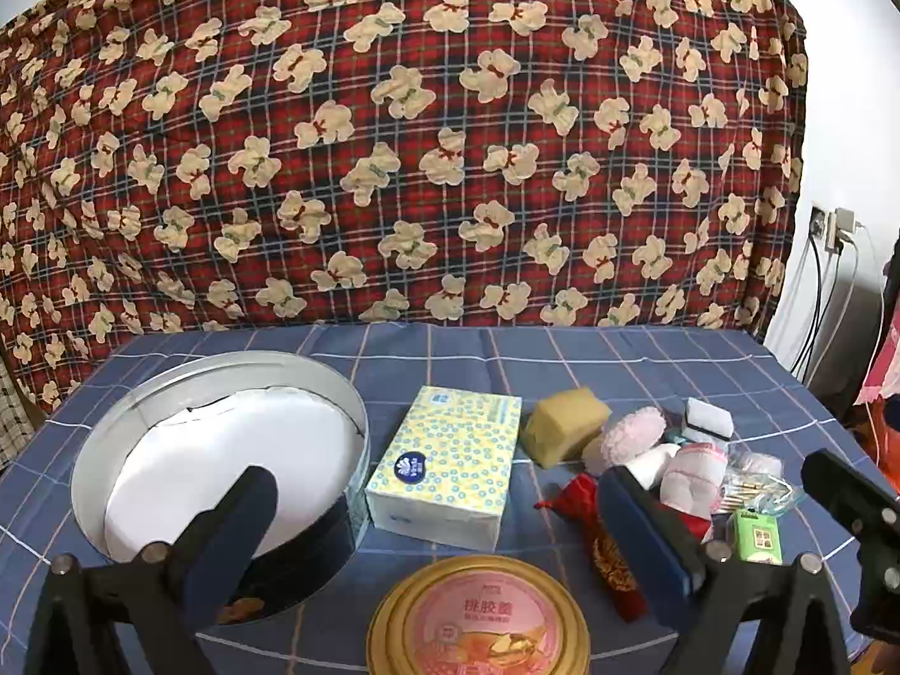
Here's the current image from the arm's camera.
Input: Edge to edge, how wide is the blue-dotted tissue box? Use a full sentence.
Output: The blue-dotted tissue box is roughly 8.9 centimeters across.
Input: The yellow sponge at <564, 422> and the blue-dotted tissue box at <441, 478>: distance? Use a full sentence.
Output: The distance separating the yellow sponge at <564, 422> and the blue-dotted tissue box at <441, 478> is roughly 11.7 centimeters.
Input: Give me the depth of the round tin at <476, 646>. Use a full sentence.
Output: Along the camera's viewing axis, the round tin at <476, 646> is 14.9 centimeters out.
